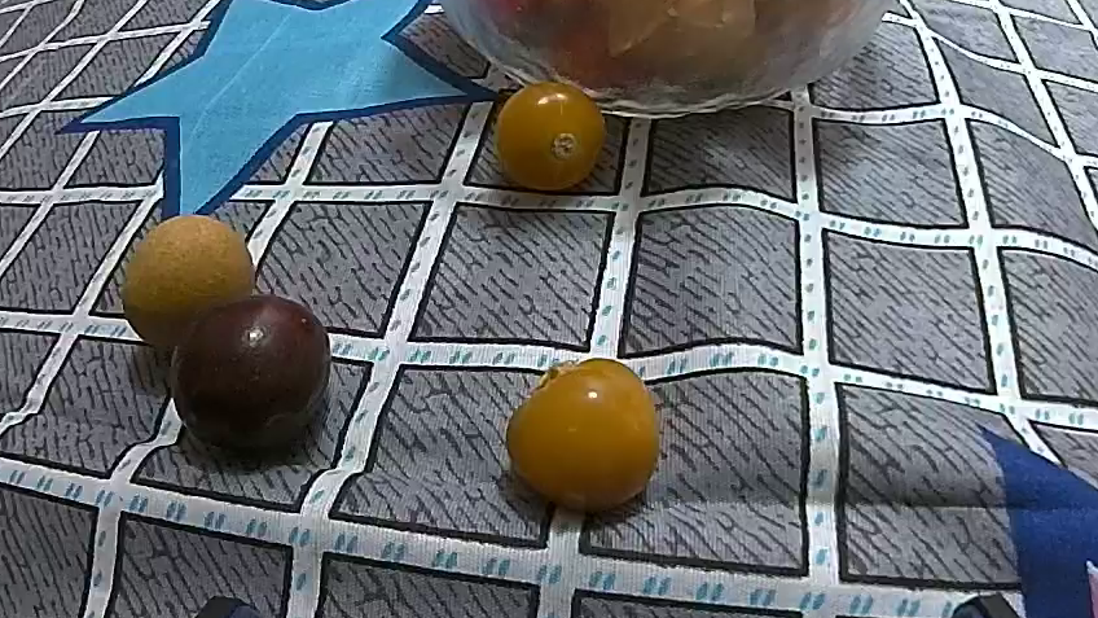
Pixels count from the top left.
With the tan round fruit near (188, 277) as the fixed target, is the small orange fruit near (584, 432) moved down or up in the image? up
Given the location of the dark plum near (250, 369), what camera-frame translation (left/right, up/down, forward/back) would bring the tan round fruit near (188, 277) to it? [cm] Roughly is fine. 2 right, 2 down, 1 back
The small orange fruit near (584, 432) is the target. Which way does the tan round fruit near (188, 277) have to move in the image to reach it, right or left? right
